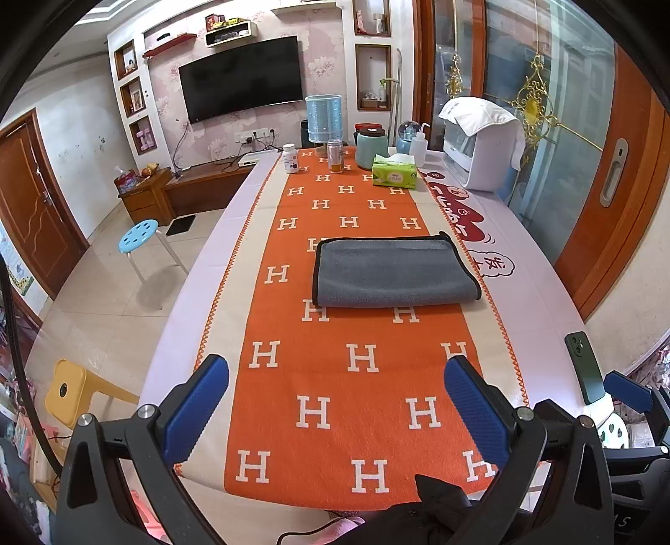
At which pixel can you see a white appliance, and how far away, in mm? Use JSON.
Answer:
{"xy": [482, 143], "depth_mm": 581}

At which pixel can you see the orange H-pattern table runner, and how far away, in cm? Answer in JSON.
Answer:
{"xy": [335, 377], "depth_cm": 35.1}

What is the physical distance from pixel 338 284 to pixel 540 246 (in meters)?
0.709

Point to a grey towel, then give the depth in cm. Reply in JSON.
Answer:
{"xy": [394, 271], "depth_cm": 47.4}

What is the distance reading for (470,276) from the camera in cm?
43.4

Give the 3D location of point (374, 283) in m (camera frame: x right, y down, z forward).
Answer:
(0.072, -0.002, 0.454)

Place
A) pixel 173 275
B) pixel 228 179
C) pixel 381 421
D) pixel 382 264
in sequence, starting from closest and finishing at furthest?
1. pixel 381 421
2. pixel 382 264
3. pixel 173 275
4. pixel 228 179

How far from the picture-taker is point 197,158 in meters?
2.137

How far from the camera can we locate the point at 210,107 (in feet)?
5.686

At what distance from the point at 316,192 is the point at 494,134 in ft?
1.878

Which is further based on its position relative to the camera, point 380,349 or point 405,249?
point 405,249

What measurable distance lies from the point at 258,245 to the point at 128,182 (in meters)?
2.313

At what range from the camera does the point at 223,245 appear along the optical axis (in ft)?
1.903

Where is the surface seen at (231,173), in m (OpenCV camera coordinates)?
(-0.864, -0.937, 1.924)

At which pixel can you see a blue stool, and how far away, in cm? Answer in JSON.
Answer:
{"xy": [140, 237], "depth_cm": 118.2}

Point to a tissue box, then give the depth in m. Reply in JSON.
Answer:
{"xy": [396, 174], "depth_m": 0.694}

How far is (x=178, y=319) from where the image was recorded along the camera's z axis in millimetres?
432

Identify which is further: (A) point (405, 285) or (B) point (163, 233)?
(B) point (163, 233)

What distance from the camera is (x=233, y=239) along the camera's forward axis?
592 millimetres

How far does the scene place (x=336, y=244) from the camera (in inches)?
20.96

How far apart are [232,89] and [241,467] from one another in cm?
248.6

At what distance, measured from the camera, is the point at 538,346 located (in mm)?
347
